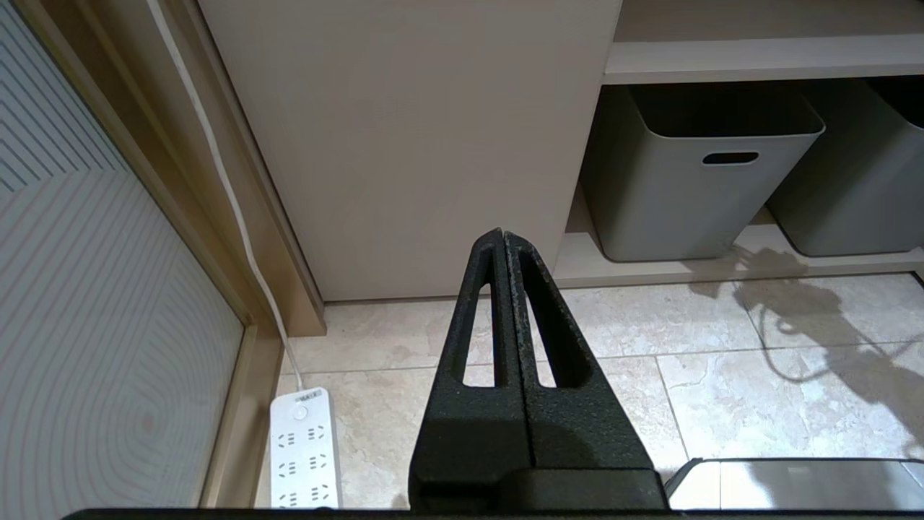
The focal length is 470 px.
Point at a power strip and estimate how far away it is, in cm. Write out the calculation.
Location: (303, 435)
Edge pixels: (271, 448), (335, 447)
Size in pixels = sqrt((335 - 271)**2 + (448 - 447)**2) = 64 px
Real size ~ 9.5 cm
Depth = focal length * real size / size in pixels = 470 * 9.5 / 64 = 69.8 cm
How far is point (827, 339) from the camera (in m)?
0.814
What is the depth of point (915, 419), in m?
0.730
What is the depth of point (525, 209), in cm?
68.0
